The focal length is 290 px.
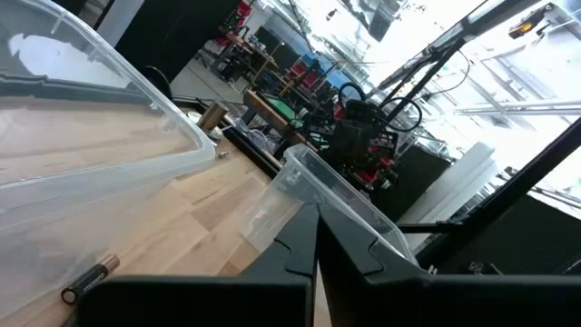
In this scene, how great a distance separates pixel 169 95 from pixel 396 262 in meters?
0.66

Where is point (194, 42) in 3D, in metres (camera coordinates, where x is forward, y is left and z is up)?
(3.172, 1.059, 1.341)

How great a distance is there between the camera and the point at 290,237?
0.08m

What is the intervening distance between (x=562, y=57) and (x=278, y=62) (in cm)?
404.7

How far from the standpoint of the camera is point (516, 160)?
439.1cm

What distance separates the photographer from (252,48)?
560.1 cm

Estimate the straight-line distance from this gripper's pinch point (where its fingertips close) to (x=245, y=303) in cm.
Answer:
7.6

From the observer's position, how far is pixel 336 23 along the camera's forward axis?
5.12 metres

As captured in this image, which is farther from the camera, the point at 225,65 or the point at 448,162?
the point at 225,65

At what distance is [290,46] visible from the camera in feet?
17.79

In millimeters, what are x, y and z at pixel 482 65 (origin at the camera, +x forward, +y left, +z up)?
(3982, -2603, 1368)

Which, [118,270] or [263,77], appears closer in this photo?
[118,270]

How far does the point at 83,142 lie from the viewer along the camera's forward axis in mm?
363

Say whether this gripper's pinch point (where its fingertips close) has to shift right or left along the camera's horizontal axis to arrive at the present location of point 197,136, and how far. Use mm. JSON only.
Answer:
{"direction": "left", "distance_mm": 84}

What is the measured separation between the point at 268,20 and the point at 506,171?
487.1cm

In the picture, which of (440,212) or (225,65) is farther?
(225,65)

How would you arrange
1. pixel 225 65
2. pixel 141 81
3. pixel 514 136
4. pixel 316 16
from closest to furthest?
1. pixel 141 81
2. pixel 514 136
3. pixel 316 16
4. pixel 225 65

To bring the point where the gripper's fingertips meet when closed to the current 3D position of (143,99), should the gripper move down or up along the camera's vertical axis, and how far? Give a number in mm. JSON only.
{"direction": "up", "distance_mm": 75}

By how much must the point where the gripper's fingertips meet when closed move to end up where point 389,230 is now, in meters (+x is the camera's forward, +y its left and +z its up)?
(0.392, -0.157, -0.091)

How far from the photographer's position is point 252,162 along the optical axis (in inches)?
30.04

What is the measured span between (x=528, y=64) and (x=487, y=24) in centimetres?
251.1

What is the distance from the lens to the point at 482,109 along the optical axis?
14.916 feet

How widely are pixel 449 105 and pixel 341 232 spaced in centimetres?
550.5

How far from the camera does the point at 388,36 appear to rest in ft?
15.62

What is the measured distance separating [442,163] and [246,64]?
4006mm

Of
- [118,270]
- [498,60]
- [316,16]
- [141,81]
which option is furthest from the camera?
[316,16]

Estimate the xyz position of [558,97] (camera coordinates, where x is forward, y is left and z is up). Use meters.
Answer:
(3.405, -3.121, 0.798)
